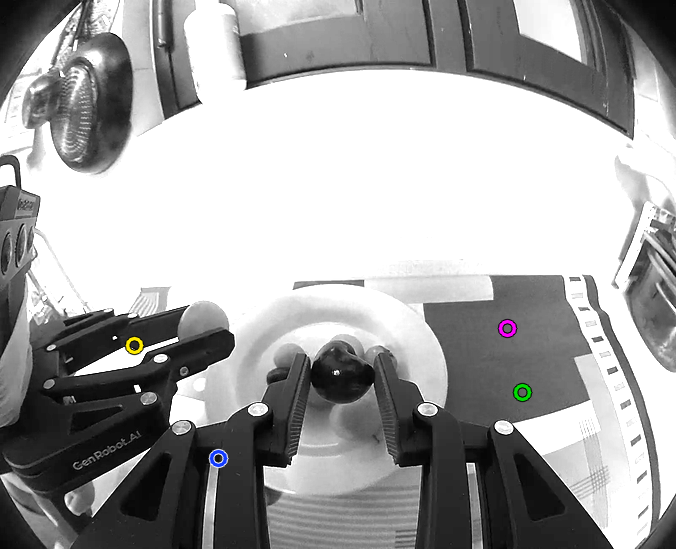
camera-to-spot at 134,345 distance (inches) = 4.6
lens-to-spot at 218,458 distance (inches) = 2.5
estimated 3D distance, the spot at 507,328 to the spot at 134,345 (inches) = 13.0
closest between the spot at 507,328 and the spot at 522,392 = spot at 522,392
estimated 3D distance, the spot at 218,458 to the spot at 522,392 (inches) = 9.7
